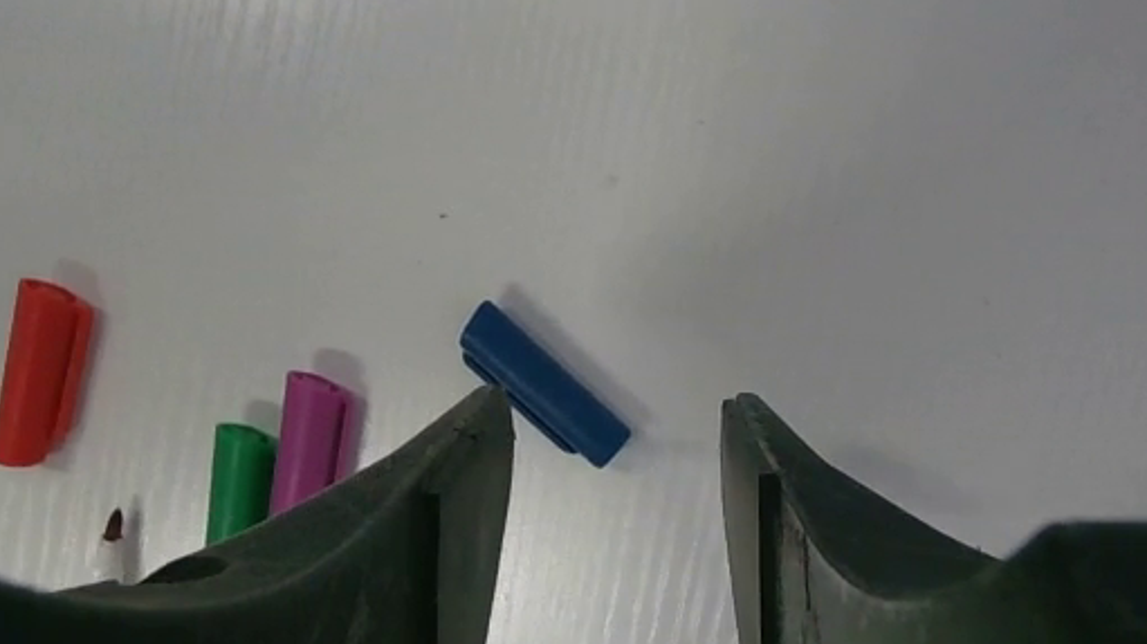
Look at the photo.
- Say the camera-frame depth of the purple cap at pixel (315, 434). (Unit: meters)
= 0.19
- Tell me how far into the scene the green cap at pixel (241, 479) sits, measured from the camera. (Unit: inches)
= 8
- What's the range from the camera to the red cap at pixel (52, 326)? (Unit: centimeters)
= 19
